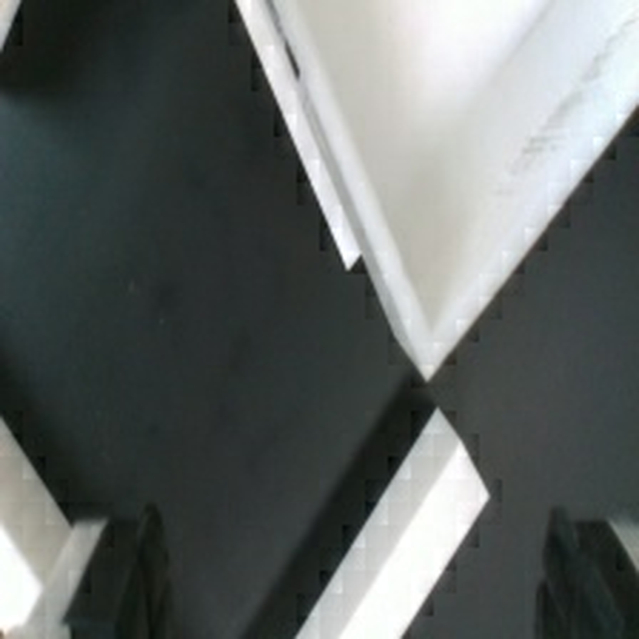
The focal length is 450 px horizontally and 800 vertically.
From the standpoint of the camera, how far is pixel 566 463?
239mm

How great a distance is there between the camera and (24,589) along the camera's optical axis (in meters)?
0.185

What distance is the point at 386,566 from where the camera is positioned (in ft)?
0.657

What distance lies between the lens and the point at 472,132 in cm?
12.0

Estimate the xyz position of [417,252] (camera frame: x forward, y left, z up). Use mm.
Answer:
(119, -25, 9)

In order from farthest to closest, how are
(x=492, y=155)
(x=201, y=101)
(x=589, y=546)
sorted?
1. (x=201, y=101)
2. (x=492, y=155)
3. (x=589, y=546)

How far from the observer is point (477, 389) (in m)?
0.230

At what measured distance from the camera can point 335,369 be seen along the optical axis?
0.222 m

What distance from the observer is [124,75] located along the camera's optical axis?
200 millimetres

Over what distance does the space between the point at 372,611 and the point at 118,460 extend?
12.6 cm

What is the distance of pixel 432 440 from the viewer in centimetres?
21.9

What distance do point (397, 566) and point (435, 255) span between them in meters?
0.109

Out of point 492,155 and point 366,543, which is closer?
point 492,155

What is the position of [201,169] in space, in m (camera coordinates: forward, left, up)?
(0.207, 0.057, 0.037)

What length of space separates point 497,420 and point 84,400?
20.3 centimetres

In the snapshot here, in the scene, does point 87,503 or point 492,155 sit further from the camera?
point 87,503

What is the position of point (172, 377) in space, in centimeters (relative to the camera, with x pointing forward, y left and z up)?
(21.4, 7.2, -1.7)

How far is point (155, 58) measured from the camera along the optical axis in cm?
20.1

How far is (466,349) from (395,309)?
0.140 meters

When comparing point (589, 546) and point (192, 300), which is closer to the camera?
point (589, 546)

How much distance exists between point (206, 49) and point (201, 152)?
0.084ft

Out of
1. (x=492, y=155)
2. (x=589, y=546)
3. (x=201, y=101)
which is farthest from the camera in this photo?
(x=201, y=101)

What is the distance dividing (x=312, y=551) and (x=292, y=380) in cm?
5.1
